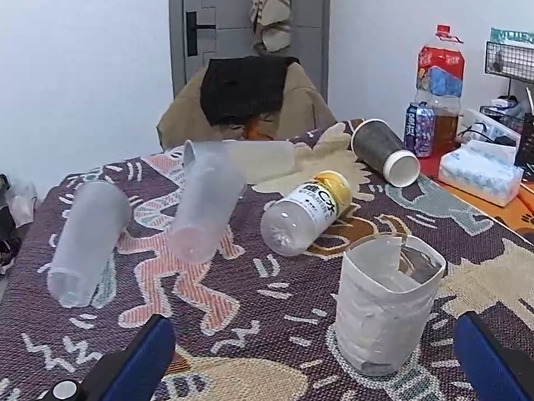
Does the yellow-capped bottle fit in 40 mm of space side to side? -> No.
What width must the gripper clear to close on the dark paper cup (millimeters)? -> 74 mm.
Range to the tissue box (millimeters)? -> 545 mm.
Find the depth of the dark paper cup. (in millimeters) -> 574 mm.
